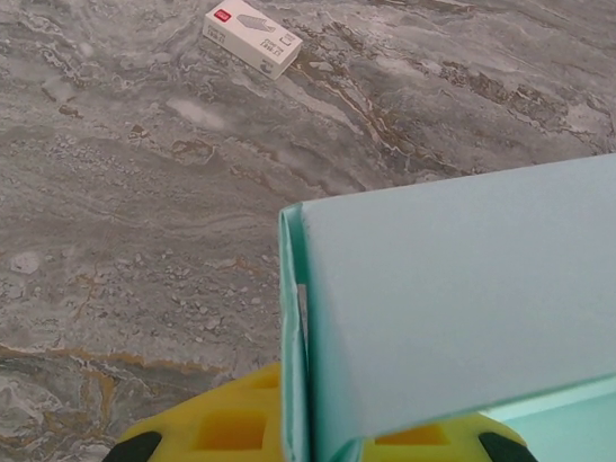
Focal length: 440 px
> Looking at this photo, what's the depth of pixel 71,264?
0.193 meters
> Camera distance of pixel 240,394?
0.075 meters
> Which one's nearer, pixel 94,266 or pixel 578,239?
pixel 578,239
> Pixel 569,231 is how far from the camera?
0.061 meters
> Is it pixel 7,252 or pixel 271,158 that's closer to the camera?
pixel 7,252
